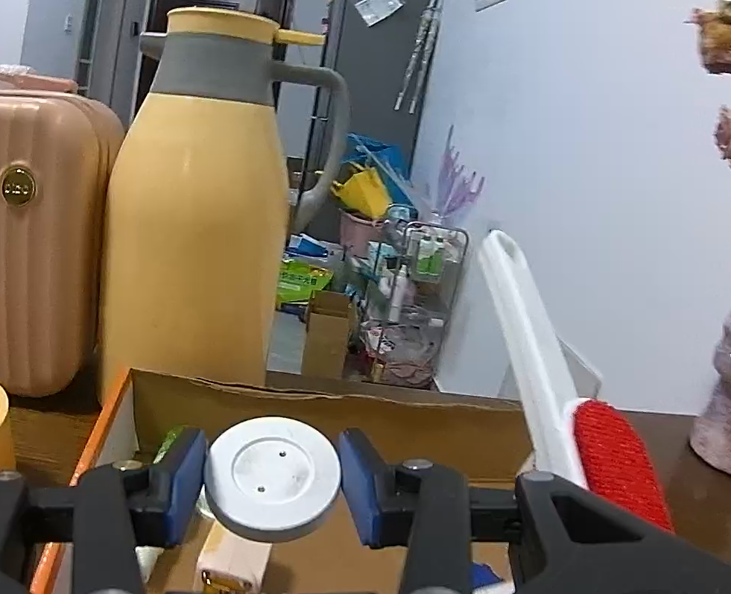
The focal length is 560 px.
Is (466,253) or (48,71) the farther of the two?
(48,71)

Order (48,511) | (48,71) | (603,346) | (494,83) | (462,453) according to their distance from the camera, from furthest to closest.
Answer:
(48,71) > (494,83) > (603,346) > (462,453) > (48,511)

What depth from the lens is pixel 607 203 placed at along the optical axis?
1.223 metres

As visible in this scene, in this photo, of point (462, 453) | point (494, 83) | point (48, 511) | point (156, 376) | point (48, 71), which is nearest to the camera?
point (48, 511)

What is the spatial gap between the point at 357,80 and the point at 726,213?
2.283m

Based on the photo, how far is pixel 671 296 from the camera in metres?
0.975

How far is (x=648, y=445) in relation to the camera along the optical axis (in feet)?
1.806

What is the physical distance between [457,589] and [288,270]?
267.9 centimetres

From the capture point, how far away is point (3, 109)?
0.295 metres

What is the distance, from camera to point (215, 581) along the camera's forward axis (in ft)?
0.780

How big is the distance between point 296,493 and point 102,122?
346mm

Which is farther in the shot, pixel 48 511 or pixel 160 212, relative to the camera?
pixel 160 212

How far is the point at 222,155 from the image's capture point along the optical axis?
1.162 feet

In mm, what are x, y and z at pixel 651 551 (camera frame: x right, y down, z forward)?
(44, 36, 68)

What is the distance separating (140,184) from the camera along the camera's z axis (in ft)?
1.131

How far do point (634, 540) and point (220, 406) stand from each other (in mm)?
320

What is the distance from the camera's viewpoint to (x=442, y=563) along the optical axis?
7.2cm

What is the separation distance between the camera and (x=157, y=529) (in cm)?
9.2

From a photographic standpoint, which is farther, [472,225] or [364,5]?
[364,5]

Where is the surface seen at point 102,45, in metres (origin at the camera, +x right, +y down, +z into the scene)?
(-1.787, -1.800, 3.320)

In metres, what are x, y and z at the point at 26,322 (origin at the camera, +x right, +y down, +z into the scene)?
(-0.240, 0.018, 0.344)

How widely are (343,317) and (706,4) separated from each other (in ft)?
5.400
